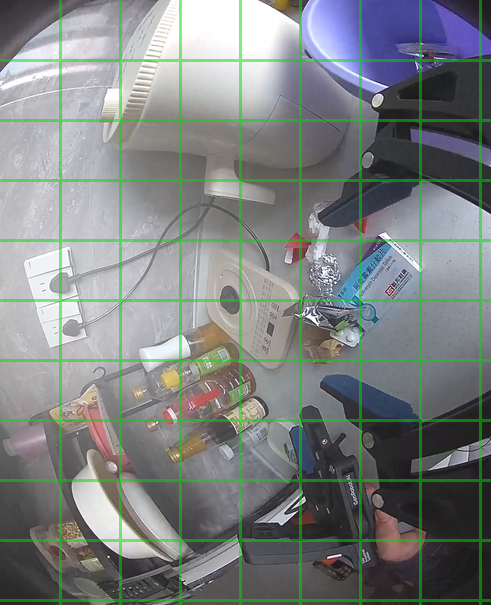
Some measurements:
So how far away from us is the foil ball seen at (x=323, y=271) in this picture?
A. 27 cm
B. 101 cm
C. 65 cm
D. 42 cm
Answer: A. 27 cm
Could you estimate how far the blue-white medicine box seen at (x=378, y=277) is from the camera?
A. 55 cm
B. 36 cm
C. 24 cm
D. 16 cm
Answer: C. 24 cm
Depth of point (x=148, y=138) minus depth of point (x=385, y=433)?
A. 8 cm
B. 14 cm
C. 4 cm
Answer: A. 8 cm
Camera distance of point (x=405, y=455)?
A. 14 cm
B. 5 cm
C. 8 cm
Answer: B. 5 cm
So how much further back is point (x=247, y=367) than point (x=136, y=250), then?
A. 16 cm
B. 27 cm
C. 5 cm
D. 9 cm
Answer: A. 16 cm
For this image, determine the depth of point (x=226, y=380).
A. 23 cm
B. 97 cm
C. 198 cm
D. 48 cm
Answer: D. 48 cm
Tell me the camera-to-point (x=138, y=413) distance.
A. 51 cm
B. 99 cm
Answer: A. 51 cm
